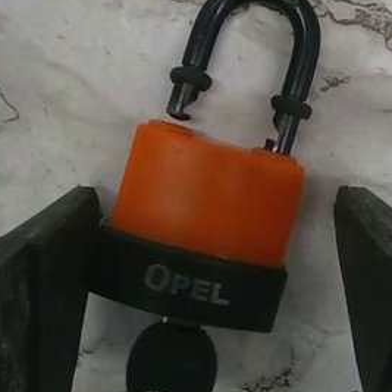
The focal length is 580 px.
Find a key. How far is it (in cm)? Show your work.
Pixel: (171, 361)
Edge pixels: (128, 358), (215, 380)
Size in the image = √((215 − 128)² + (380 − 358)²) = 90 px
Actual size ≈ 2.2 cm
Distance from the camera = focal length × actual size ÷ size in the image = 580 × 2.2 ÷ 90 = 14.2 cm
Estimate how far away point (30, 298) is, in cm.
9.7
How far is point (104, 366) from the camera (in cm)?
15.8
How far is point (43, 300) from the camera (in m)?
0.104
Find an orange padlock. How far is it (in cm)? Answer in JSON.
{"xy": [209, 191], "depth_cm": 13.2}
